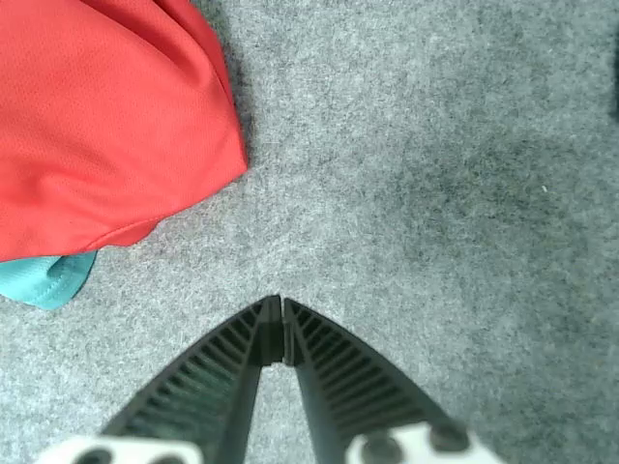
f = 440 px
Operator: Depth reading at pixel <366, 106>?
Robot: Around 21.5 centimeters.
Operator: the camera and pixel <193, 412> more than 4 centimeters apart?
Robot: Yes
Operator: Give me the depth of pixel <248, 201>.
Robot: That's 22.4 centimeters.
Operator: Does pixel <409, 125> fall at a range of less than 40 centimeters from the camera?
Robot: Yes
